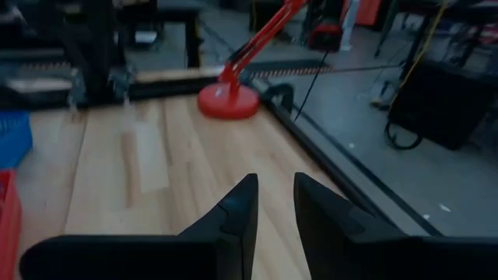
range to the red basket @ (x=11, y=212) from gripper tips = 35 cm
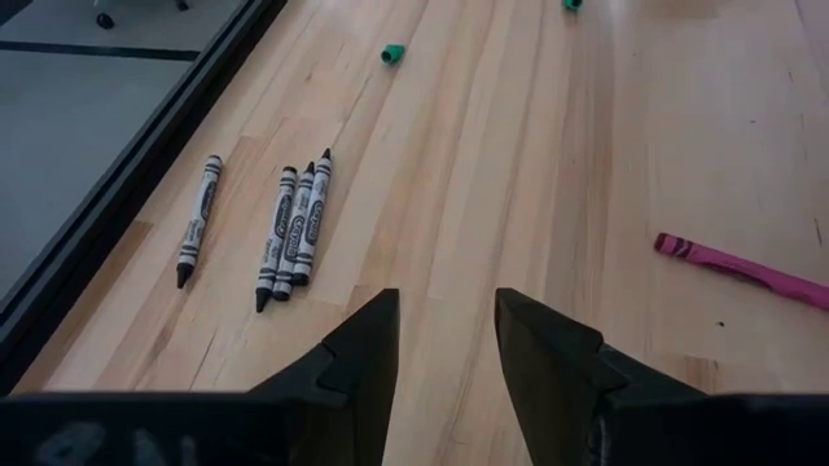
range to the grey paper-wrapped crayon @ (x=303, y=264) from gripper tips = 13 cm
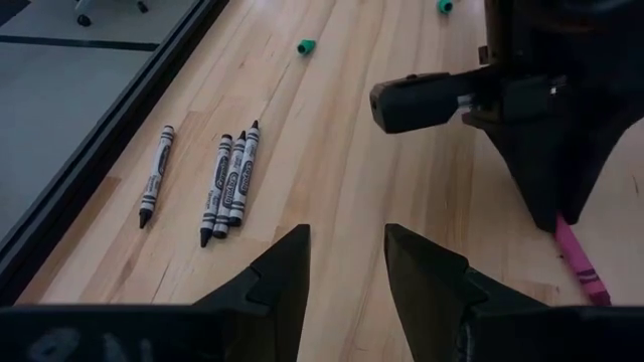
range to the grey paper-wrapped crayon @ (x=226, y=140) from gripper tips = 17 cm
